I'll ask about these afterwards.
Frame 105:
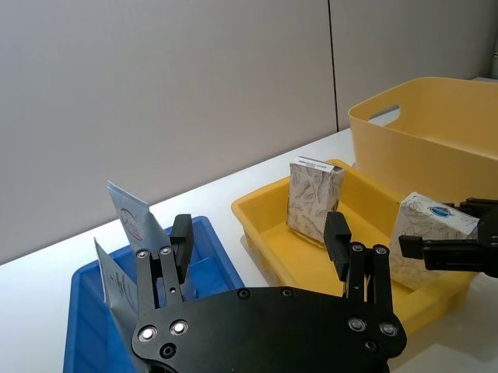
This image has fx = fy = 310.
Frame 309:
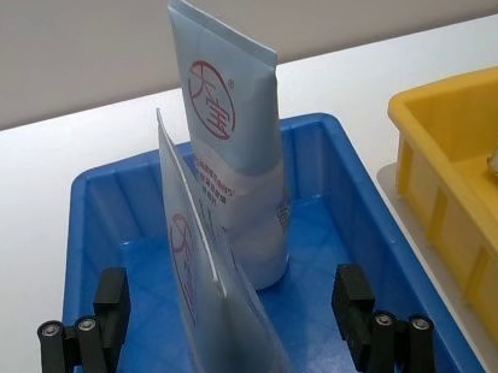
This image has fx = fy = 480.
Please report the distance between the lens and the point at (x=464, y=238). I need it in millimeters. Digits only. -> 278
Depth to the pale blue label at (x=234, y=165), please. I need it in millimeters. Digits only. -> 228
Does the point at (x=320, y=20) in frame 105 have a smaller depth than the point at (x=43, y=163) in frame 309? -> nope
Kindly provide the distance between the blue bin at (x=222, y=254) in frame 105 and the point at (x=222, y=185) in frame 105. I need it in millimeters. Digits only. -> 266
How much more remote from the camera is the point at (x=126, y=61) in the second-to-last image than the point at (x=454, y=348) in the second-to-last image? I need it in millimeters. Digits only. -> 161
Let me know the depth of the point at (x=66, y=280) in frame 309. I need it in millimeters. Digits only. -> 261
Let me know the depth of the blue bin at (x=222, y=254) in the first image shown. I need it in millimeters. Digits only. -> 357
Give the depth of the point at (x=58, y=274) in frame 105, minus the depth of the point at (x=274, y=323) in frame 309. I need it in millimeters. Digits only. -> 173
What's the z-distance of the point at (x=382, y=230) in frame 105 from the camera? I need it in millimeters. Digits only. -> 413
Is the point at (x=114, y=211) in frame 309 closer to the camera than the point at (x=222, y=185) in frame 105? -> yep
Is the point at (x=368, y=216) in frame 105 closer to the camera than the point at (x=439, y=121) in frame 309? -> nope
